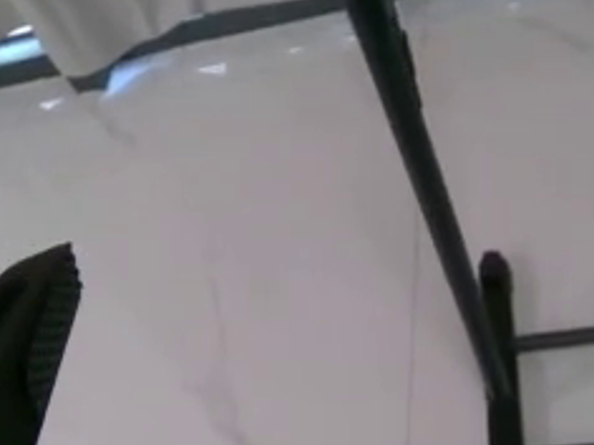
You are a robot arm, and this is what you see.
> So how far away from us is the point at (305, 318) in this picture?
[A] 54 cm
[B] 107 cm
[B] 107 cm
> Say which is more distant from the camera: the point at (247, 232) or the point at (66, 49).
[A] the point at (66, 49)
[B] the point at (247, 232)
[A] the point at (66, 49)
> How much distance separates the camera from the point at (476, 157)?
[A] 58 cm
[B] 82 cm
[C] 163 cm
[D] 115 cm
[D] 115 cm
